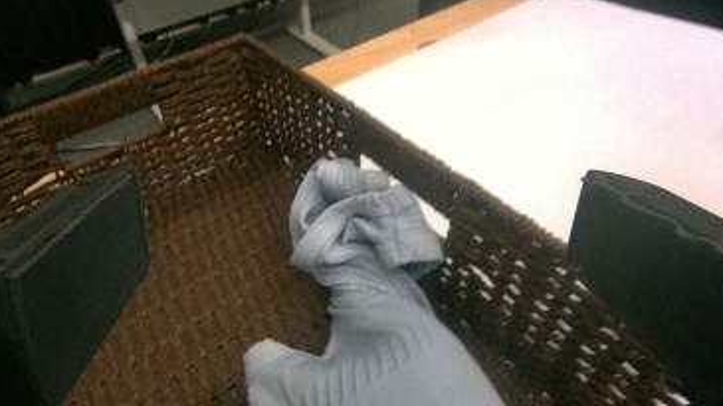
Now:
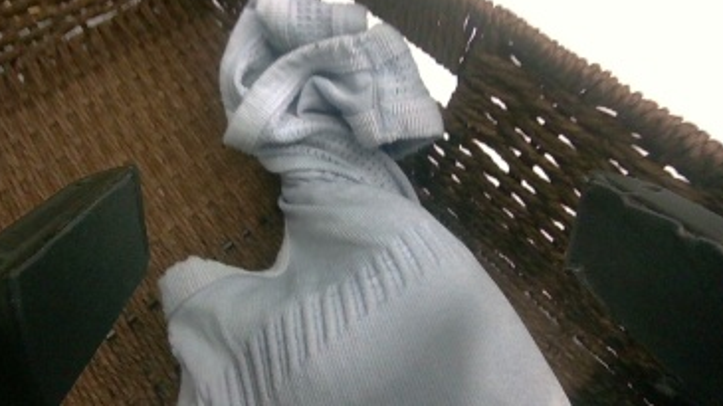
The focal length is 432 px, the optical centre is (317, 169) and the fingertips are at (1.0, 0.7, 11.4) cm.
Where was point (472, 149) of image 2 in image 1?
[468, 271]
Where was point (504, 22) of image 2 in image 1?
[468, 188]
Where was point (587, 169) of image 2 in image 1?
[537, 284]
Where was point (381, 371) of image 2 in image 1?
out of view
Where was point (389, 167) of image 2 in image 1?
[409, 284]
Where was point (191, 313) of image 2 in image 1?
[265, 377]
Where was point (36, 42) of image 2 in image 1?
[159, 188]
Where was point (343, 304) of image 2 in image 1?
[367, 370]
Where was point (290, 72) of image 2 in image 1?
[337, 215]
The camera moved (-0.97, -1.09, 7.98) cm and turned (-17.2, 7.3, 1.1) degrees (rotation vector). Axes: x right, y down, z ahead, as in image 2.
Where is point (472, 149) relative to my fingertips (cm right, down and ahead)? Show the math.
Same point in image 1: (468, 271)
Lens distortion: small
Without the rotation = (468, 271) rotated by (17.2, -7.3, -1.1) degrees = (406, 136)
Parallax in x = 406 − 472 = -66 px
Pixels from centre = 406 − 317 = 89 px
Depth = (focal length × move right − pixels from centre × move ahead) ÷ parallax = (432 × (-0.97) − 89 × 7.98) ÷ (-66) = (-419.04 − 710.22) ÷ (-66) = -1129.26 ÷ (-66) = 17.1 cm
Right of the camera = (x − centre x) × depth ÷ focal length = (472 − 317) × 17.1 ÷ 432 = 6.1 cm
Down from the camera = (y − centre y) × depth ÷ focal length = (149 − 169) × 17.1 ÷ 432 = -0.8 cm
Offset = (right, down, depth) − fingertips = (6.1, -0.8, 17.1) − (1.0, 0.7, 11.4) = (5.1, -1.5, 5.7) cm
If I closed now, would that point be between the fingertips? no
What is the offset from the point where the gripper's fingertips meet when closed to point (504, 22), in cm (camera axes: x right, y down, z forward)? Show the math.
Same point in image 1: (468, 188)
Lens distortion: small
Without the rotation = (468, 188) rotated by (17.2, -7.3, -1.1) degrees = (411, 55)
Parallax in x = 411 − 504 = -93 px
Pixels from centre = 411 − 317 = 94 px
Depth = (focal length × move right − pixels from centre × move ahead) ÷ parallax = (432 × (-0.97) − 94 × 7.98) ÷ (-93) = (-419.04 − 750.12) ÷ (-93) = -1169.16 ÷ (-93) = 12.6 cm
Right of the camera = (x − centre x) × depth ÷ focal length = (504 − 317) × 12.6 ÷ 432 = 5.5 cm
Down from the camera = (y − centre y) × depth ÷ focal length = (22 − 169) × 12.6 ÷ 432 = -4.3 cm
Offset = (right, down, depth) − fingertips = (5.5, -4.3, 12.6) − (1.0, 0.7, 11.4) = (4.5, -5.0, 1.2) cm
If I closed now, would that point be between the fingertips? no
